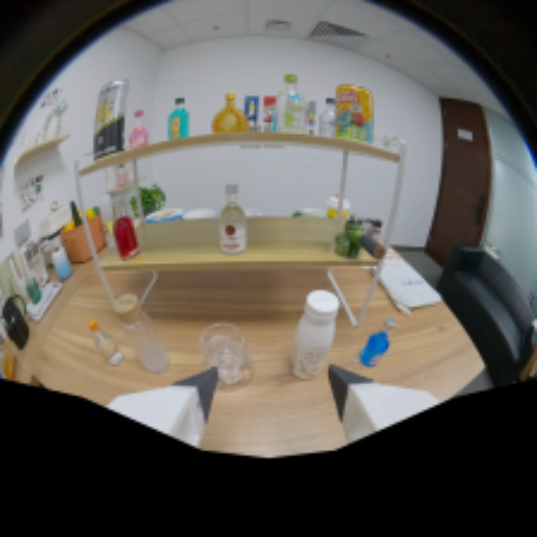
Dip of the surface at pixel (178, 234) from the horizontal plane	1°
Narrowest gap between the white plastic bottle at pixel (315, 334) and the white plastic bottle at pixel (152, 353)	19.0 cm
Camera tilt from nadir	59°
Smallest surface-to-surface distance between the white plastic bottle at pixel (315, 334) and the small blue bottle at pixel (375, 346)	8.7 cm
